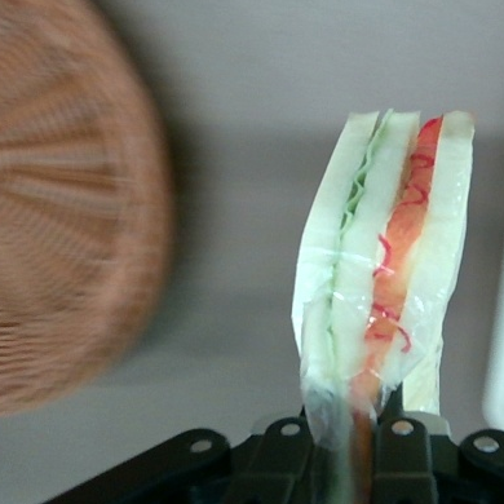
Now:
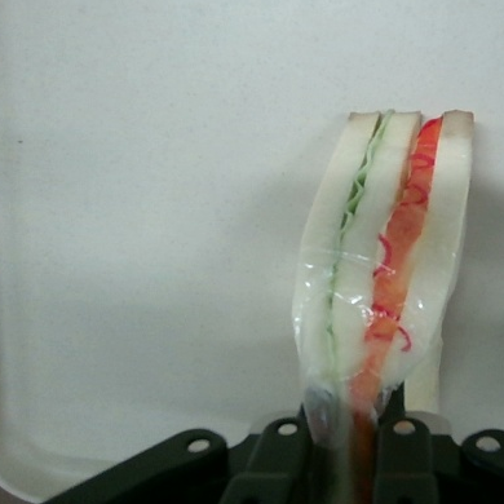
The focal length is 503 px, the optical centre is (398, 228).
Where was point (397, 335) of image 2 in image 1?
moved
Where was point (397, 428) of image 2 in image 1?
on the gripper
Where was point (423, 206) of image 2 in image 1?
moved
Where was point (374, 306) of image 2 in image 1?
moved
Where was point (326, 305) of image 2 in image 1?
moved
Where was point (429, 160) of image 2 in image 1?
moved
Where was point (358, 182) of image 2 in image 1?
moved
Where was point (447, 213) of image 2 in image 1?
moved
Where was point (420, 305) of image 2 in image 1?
moved
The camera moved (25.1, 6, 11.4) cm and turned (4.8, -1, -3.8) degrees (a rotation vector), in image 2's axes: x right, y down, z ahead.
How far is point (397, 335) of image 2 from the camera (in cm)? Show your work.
Match in image 1: it moved, so can't triangulate
Estimated depth ≈ 12.6 cm
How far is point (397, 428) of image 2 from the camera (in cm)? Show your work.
Match in image 1: it moves with the camera, so can't triangulate
Estimated depth ≈ 11.7 cm
